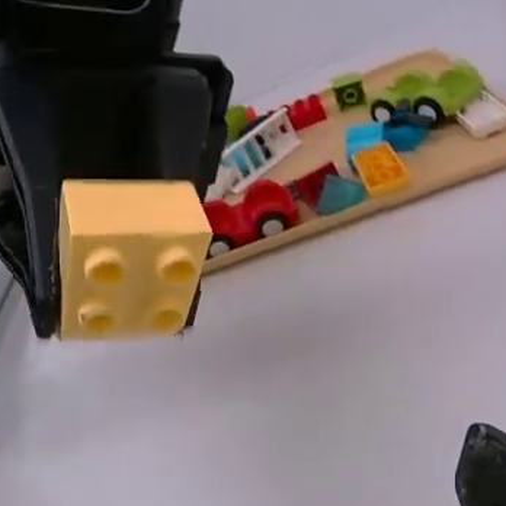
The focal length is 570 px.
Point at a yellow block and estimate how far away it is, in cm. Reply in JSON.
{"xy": [131, 259], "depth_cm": 12.4}
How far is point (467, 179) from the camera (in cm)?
43.2
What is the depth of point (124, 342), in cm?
46.3
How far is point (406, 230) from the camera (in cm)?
41.6
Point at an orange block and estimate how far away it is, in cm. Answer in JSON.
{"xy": [383, 169], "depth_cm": 44.9}
